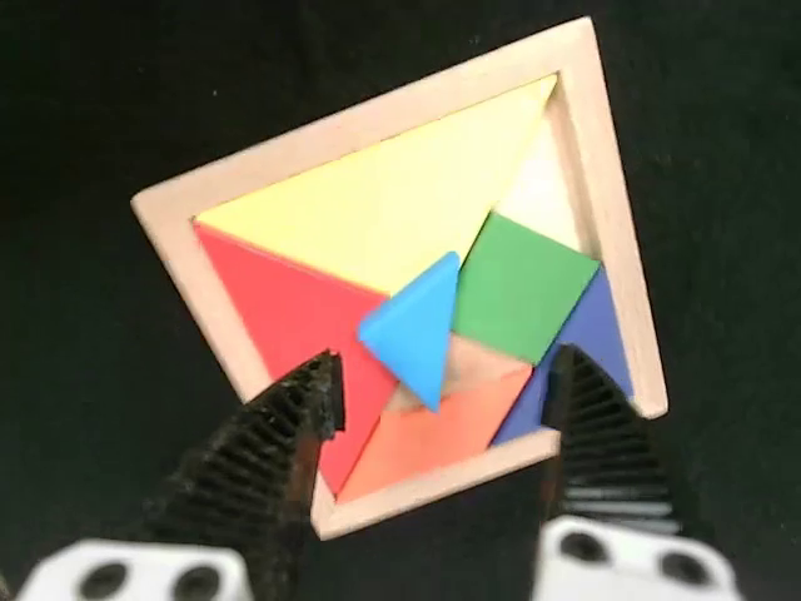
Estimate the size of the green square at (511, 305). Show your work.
Physical size ≈ 3.7 cm
Endpoints: (491, 348), (545, 237)
Size in pixels = √((545 − 491)² + (348 − 237)²) = 123 px
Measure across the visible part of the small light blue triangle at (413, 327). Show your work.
Physical size ≈ 2.5 cm
Endpoints: (363, 320), (450, 332)
Size in pixels = √((450 − 363)² + (332 − 320)²) = 88 px
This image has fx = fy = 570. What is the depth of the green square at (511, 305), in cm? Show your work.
Distance = focal length × physical size ÷ size in pixels = 570 × 3.7 ÷ 123 = 17.1 cm
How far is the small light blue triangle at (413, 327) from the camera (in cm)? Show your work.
Distance = focal length × physical size ÷ size in pixels = 570 × 2.5 ÷ 88 = 16.2 cm
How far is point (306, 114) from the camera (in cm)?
14.8
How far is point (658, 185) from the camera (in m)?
0.167
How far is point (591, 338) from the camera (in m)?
0.177
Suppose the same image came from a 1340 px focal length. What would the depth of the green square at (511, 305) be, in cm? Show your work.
Distance = focal length × physical size ÷ size in pixels = 1340 × 3.7 ÷ 123 = 40.3 cm
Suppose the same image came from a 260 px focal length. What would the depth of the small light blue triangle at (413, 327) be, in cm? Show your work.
Distance = focal length × physical size ÷ size in pixels = 260 × 2.5 ÷ 88 = 7.4 cm
